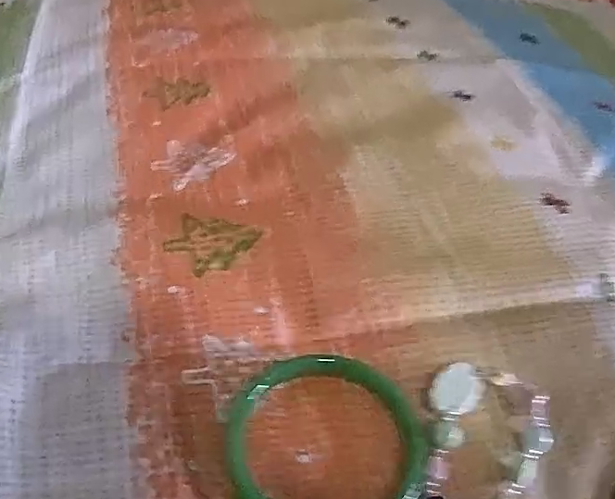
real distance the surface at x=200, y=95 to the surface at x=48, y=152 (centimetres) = 9.9
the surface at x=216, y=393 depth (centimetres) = 20.2
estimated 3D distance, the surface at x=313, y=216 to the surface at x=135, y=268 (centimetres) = 8.8
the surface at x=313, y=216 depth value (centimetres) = 27.4
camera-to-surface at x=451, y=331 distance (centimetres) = 23.6
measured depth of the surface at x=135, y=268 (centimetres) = 23.8
